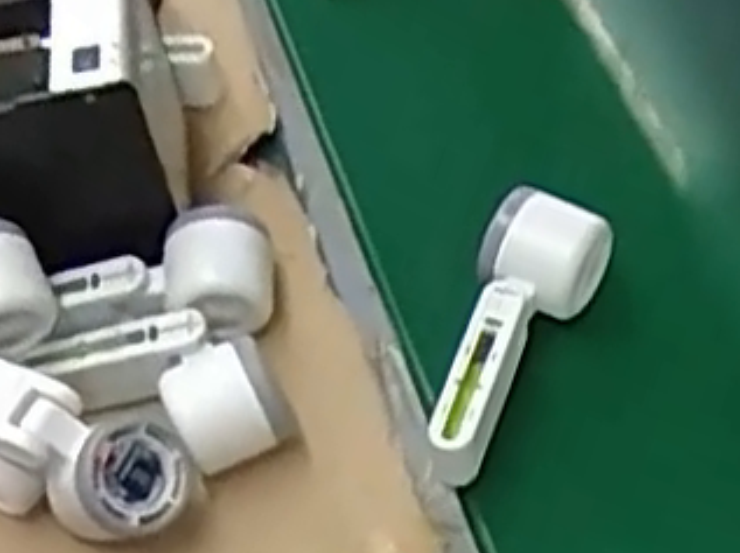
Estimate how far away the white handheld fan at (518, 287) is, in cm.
71.1
